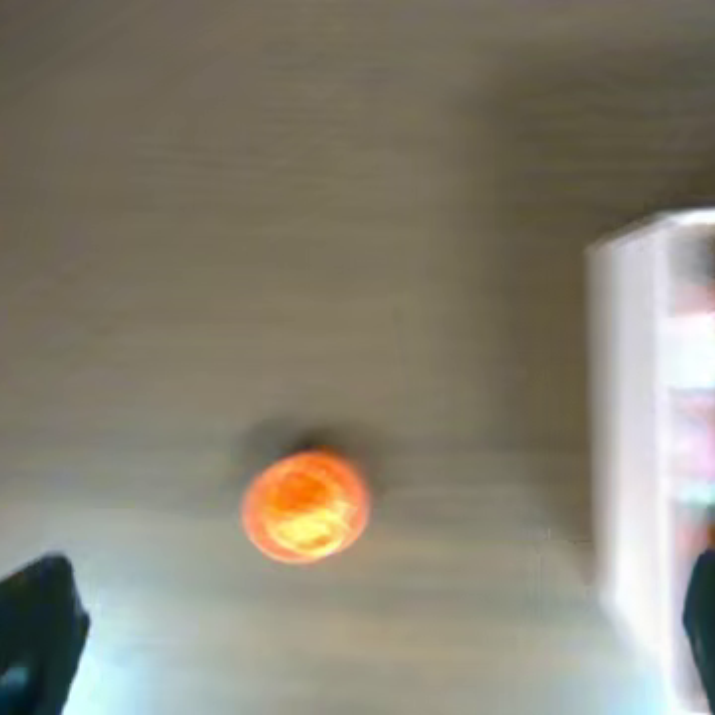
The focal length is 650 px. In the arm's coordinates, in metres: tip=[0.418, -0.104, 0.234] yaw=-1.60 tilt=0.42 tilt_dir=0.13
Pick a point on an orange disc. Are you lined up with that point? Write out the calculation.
Orange disc: pixel (306, 505)
Where the gripper would land: (422, 407)
Error right in the image ≈ -0.056 m
Error up in the image ≈ -0.047 m
Image right, in the arm's axes = (cos(yaw), sin(yaw)) = (cos(-1.60), sin(-1.60)) = (-0.029, -1.000)
Image up, in the arm's axes = (-sin(yaw), cos(yaw)) = (1.000, -0.029)
Move = error right × image right + error up × image up = -0.056 × (-0.029, -1.000) + (-0.047) × (1.000, -0.029) = (-0.045, 0.057) m
New position = tip + move = (0.418, -0.104) + (-0.045, 0.057) = (0.373, -0.047) m
Distance to move = √((-0.045)² + 0.057²) = 0.073 m
Lined up (within 0.02 m)? 0.073 ≥ 0.02, so no
